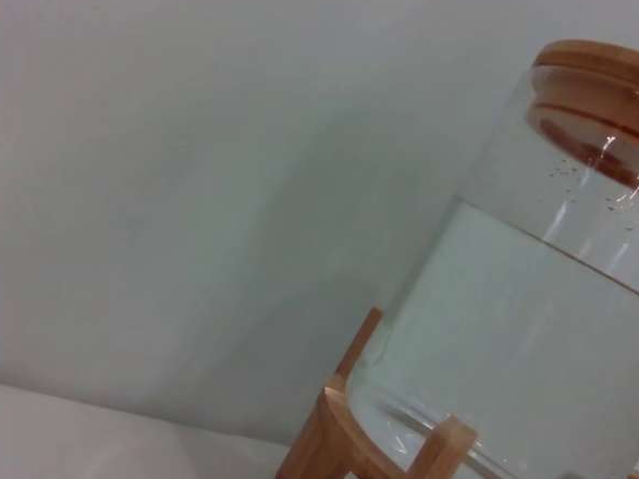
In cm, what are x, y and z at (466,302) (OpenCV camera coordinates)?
(6.9, 3.0, 31.5)

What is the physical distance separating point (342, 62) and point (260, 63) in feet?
0.17

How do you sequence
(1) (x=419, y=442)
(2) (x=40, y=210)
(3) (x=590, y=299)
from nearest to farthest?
(3) (x=590, y=299)
(1) (x=419, y=442)
(2) (x=40, y=210)

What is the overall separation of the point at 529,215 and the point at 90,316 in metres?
0.27

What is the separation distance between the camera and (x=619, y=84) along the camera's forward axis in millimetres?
287

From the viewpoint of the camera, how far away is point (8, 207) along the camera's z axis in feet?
1.23

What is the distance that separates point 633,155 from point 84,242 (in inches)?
11.69

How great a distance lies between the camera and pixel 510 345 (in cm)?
30.5

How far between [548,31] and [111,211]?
0.31 meters

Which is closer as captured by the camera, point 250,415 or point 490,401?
point 490,401

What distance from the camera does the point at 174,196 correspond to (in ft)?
1.33

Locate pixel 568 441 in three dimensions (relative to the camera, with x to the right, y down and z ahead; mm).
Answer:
(112, 91, 302)

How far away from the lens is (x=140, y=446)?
0.40 m

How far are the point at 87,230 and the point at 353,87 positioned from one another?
18.5 cm

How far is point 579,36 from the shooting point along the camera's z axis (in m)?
0.46

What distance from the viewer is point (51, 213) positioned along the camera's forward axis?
0.39 metres

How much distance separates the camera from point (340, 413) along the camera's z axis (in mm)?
331

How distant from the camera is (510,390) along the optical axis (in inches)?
12.09

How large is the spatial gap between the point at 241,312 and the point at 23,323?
0.13m

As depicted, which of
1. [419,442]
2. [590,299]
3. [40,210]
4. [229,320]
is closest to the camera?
[590,299]

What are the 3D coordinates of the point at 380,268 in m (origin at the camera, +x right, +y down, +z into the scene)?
(0.043, 0.021, 0.470)

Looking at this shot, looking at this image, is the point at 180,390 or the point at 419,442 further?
the point at 180,390
